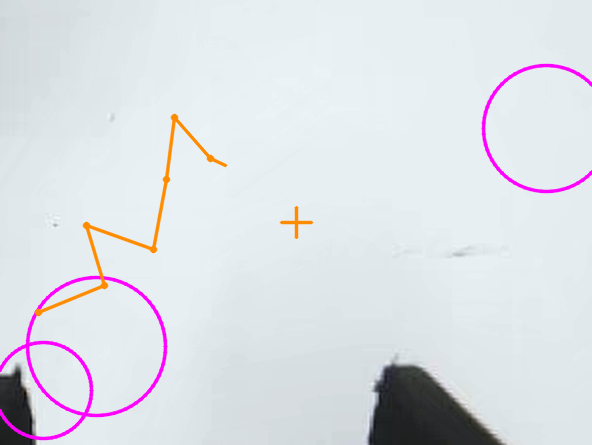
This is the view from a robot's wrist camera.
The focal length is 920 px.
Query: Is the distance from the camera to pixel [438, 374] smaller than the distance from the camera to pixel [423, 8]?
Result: Yes
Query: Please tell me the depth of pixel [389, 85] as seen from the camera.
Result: 433 mm
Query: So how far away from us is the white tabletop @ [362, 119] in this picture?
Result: 420 mm
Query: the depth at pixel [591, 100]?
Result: 431 mm
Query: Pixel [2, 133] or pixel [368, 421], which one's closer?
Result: Pixel [368, 421]
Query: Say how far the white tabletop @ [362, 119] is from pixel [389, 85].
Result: 25 mm
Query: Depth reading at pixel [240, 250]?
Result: 377 mm
